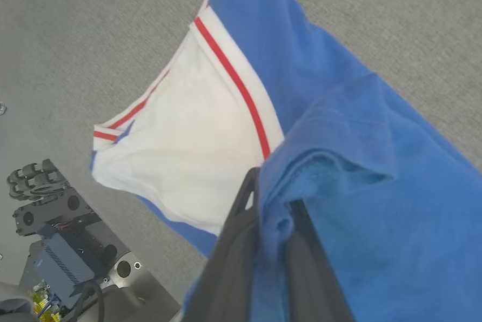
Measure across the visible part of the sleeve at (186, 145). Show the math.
Real size ≈ 11.7 cm
Edges: (141, 196), (254, 70)
Size in the image = √((254 - 141)² + (196 - 70)²) = 169 px
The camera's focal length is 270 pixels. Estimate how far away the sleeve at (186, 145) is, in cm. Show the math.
Depth = focal length · real size / size in the image = 270 · 11.7 / 169 = 18.7 cm
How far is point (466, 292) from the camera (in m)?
0.152
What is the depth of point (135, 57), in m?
0.195
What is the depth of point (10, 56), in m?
0.228
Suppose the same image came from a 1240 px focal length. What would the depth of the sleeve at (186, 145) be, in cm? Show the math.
Depth = focal length · real size / size in the image = 1240 · 11.7 / 169 = 85.8 cm
